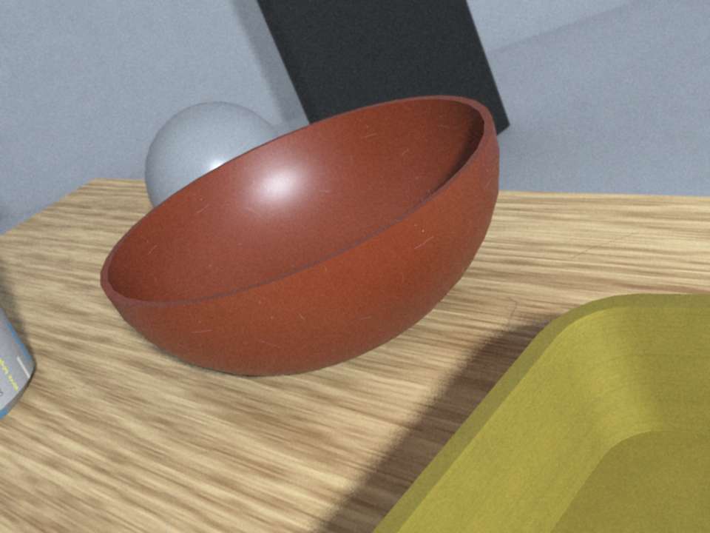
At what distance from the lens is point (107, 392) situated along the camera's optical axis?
17.03 inches

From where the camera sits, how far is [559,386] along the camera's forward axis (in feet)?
0.86

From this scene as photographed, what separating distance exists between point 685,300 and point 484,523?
0.226ft

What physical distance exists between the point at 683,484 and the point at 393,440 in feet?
0.31

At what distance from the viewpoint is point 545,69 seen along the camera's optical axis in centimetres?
269.6

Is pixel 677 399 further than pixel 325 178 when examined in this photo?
No

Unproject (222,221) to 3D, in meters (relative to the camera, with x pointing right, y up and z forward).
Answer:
(-0.053, 0.018, 0.450)

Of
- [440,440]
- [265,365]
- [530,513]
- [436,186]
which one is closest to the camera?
[530,513]

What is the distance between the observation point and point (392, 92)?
2.22m

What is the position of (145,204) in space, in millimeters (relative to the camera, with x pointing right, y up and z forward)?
(-121, 36, 642)

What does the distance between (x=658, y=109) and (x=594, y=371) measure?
6.654ft

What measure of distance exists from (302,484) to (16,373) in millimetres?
179

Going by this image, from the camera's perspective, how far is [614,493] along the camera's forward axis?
263mm

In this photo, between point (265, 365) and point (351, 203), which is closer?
point (265, 365)

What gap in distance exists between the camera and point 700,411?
0.27 meters

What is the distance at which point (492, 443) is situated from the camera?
244mm

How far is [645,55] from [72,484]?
232.9 cm

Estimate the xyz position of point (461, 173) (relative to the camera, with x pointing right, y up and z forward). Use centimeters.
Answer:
(3.3, 2.8, 34.1)

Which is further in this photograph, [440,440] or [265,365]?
[265,365]

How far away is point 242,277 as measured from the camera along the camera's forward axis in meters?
0.44

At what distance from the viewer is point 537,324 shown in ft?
1.16

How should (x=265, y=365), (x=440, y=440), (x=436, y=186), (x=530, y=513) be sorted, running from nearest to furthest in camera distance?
(x=530, y=513)
(x=440, y=440)
(x=265, y=365)
(x=436, y=186)
